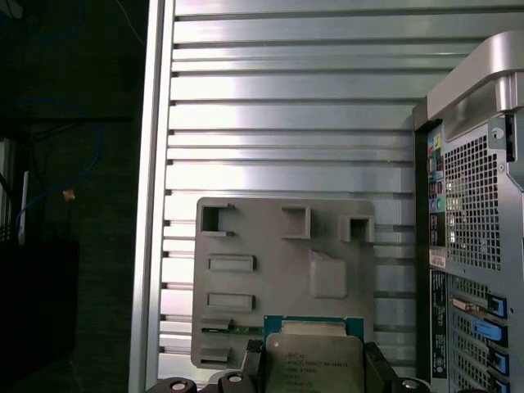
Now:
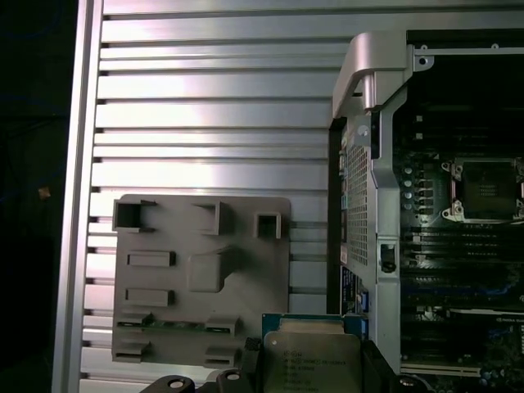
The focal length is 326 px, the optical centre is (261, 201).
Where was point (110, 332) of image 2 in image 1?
[188, 337]
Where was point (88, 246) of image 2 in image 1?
[163, 250]
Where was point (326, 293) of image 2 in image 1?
[414, 297]
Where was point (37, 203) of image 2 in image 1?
[62, 205]
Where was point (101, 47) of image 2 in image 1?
[173, 47]
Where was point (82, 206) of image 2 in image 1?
[156, 209]
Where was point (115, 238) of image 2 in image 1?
[191, 242]
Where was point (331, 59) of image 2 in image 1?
[409, 60]
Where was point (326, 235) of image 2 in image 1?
[413, 238]
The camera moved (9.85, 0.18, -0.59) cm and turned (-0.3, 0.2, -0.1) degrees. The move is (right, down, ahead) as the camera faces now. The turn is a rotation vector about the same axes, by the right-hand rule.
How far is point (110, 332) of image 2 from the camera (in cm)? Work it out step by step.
Match in image 1: (188, 337)
Lens distortion: small
Corrected for the turn = (188, 337) rotated by (0.3, -0.2, 0.1) degrees = (187, 335)
Disparity in x = 187 - 110 = 77 px
Pixels from centre = 187 - 261 = -74 px
Depth = (focal length × move right - pixels from centre × move ahead) / disparity = (326 × 9.85 - (-74) × (-0.59)) / 77 = (3211.1 - 43.66) / 77 = 3167.44 / 77 = 41.1 cm
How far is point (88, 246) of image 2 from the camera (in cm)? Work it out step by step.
Match in image 1: (163, 250)
Lens distortion: small
Corrected for the turn = (163, 250) rotated by (0.3, -0.2, 0.1) degrees = (162, 248)
Disparity in x = 162 - 88 = 74 px
Pixels from centre = 162 - 261 = -99 px
Depth = (focal length × move right - pixels from centre × move ahead) / disparity = (326 × 9.85 - (-99) × (-0.59)) / 74 = (3211.1 - 58.41) / 74 = 3152.69 / 74 = 42.6 cm
